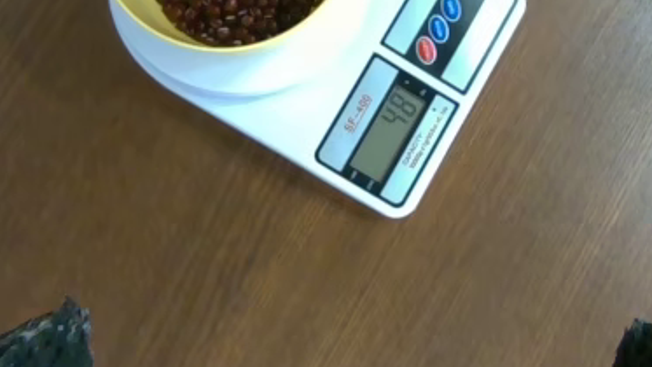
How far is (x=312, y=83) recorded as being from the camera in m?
0.307

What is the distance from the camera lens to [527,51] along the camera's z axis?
328mm

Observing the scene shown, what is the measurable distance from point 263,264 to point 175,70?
0.382ft

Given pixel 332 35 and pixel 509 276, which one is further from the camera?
pixel 509 276

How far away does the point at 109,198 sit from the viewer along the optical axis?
0.333 metres

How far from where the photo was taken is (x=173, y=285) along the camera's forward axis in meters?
0.327

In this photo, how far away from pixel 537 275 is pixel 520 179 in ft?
0.181

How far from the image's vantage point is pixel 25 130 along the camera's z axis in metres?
0.338

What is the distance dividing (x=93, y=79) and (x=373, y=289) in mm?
203

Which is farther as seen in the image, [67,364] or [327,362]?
[327,362]

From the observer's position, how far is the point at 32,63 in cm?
34.1

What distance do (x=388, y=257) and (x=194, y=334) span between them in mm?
116

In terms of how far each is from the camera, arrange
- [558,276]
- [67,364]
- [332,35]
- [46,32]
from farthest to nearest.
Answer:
[46,32], [558,276], [332,35], [67,364]

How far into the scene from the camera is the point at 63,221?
33.3 centimetres

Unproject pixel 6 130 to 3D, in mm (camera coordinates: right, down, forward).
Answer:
(-185, -31, 338)

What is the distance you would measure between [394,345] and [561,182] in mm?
134

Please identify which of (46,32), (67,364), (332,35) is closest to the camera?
(67,364)

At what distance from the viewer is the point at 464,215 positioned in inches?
12.72

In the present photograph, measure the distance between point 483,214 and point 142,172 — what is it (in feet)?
0.647

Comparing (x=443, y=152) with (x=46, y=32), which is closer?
(x=443, y=152)

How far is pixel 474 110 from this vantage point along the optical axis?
12.88 inches

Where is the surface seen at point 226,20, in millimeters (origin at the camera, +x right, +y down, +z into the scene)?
(-50, -83, 286)

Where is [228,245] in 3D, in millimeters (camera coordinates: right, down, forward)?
(-55, 35, 328)
